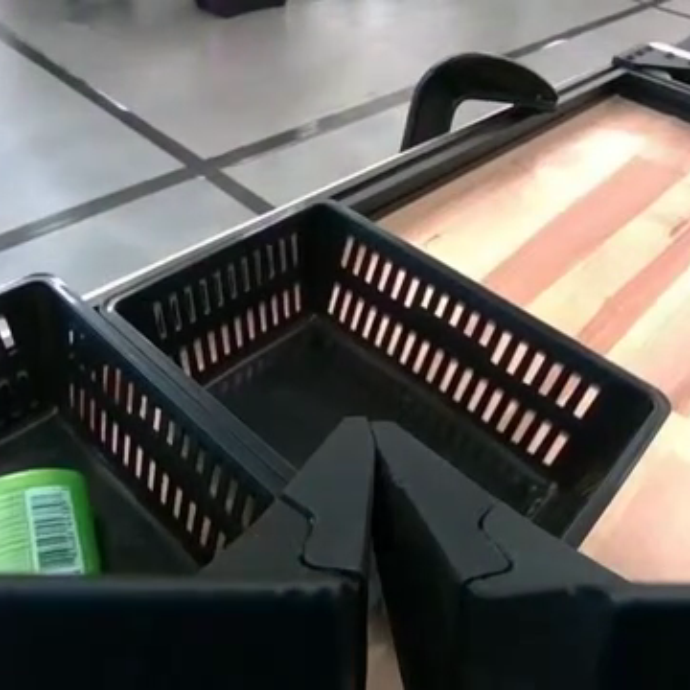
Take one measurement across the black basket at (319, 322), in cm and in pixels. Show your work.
True size ≈ 16.2 cm
Edge pixels: (177, 258), (604, 505)
Size in pixels = √((604 − 177)² + (505 − 258)²) = 493 px
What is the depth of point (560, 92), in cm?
48.0
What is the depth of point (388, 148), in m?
2.187
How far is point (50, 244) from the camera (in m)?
1.638
